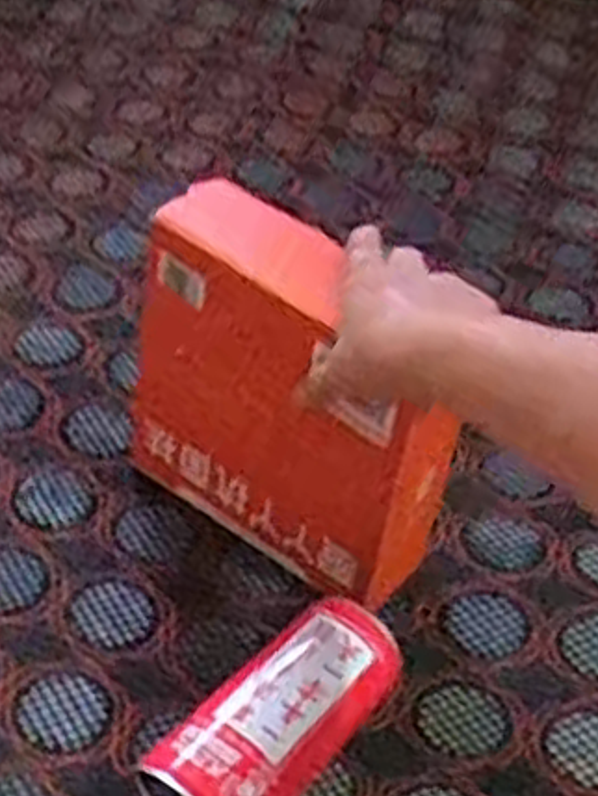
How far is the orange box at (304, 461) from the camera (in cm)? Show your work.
Edges: (144, 291), (445, 492)
Actual size ~ 21.4 cm
Apparent size = sqrt((445 - 144)**2 + (492 - 291)**2) = 362 px
Focal length ~ 1230 px
Depth = focal length * actual size / apparent size = 1230 * 21.4 / 362 = 72.7 cm
